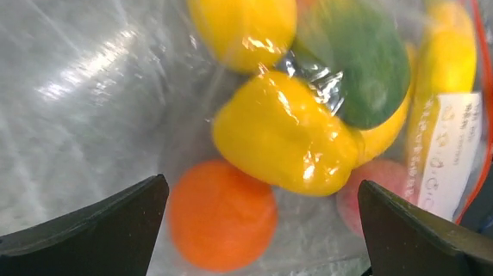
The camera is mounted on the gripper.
Which is nearer to the camera, would you say: the food or the white label?
Answer: the food
Give me the width of the food, please. In cm, please.
Answer: approximately 6.2 cm
Where along the depth axis is the orange ball, counting from the camera? In cm, please.
Answer: approximately 20.4 cm
how long is the thing, the food
In cm, please.
Answer: approximately 8.8 cm
